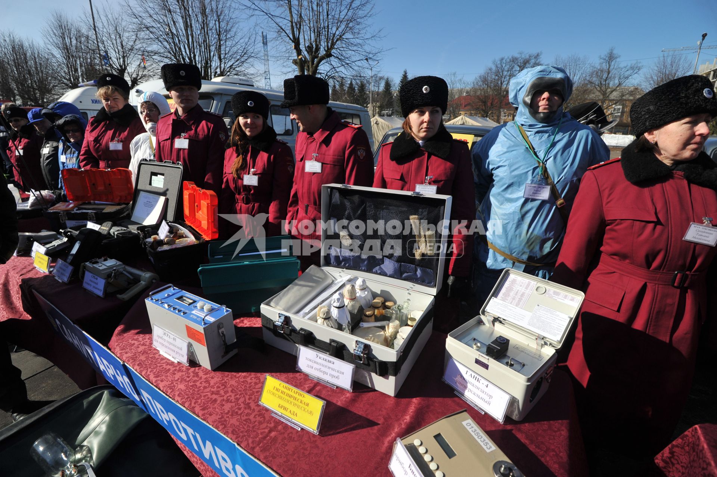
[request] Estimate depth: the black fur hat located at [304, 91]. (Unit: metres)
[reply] 1.85
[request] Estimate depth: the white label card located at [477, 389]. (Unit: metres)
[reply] 1.04
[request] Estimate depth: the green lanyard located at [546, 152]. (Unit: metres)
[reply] 1.64
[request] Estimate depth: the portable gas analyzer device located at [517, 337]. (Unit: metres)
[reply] 1.11
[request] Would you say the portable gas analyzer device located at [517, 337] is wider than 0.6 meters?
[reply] no
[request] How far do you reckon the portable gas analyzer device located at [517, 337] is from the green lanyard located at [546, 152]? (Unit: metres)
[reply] 0.90
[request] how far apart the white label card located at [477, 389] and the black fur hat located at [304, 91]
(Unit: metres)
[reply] 1.49
